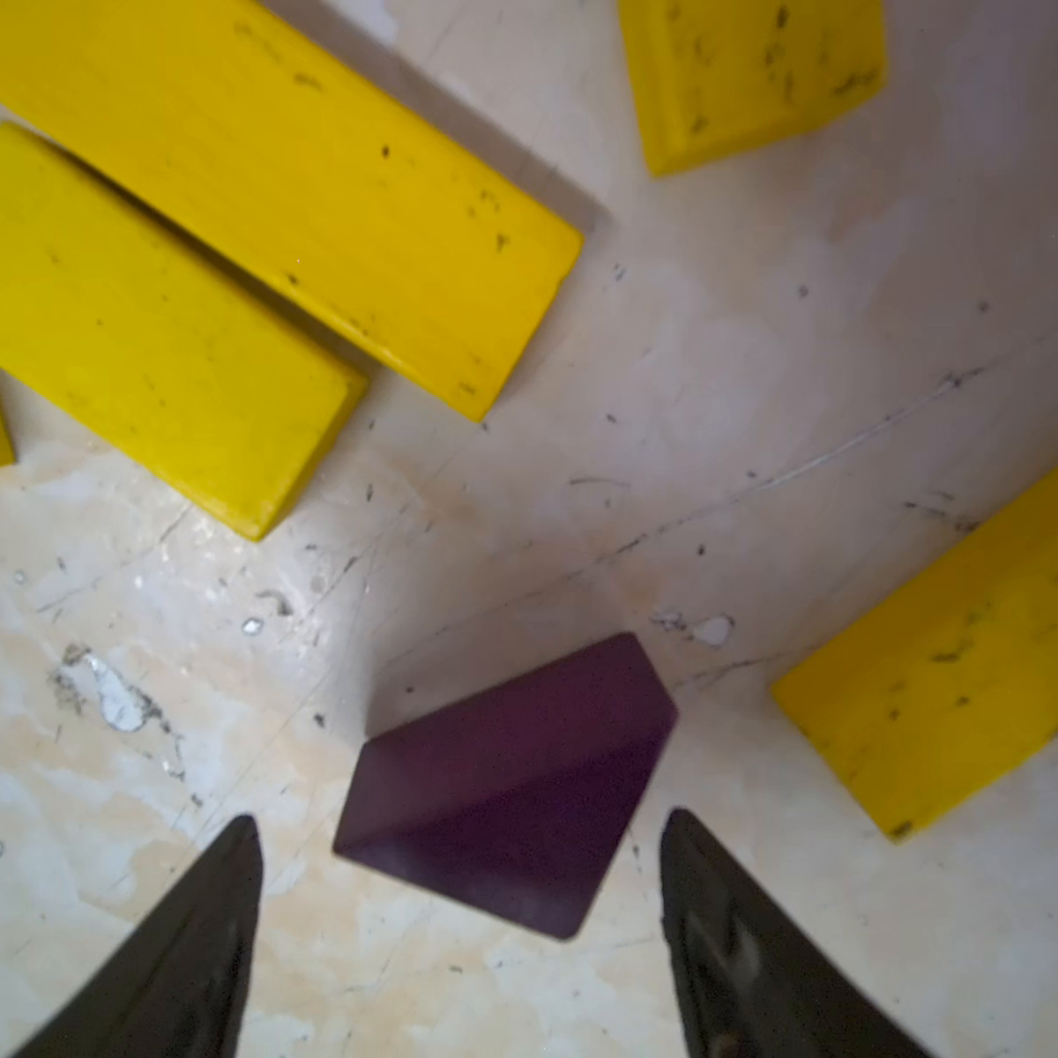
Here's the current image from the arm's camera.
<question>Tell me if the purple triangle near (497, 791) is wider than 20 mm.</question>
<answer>Yep</answer>
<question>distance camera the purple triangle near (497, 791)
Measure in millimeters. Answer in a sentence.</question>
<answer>That's 91 mm.</answer>
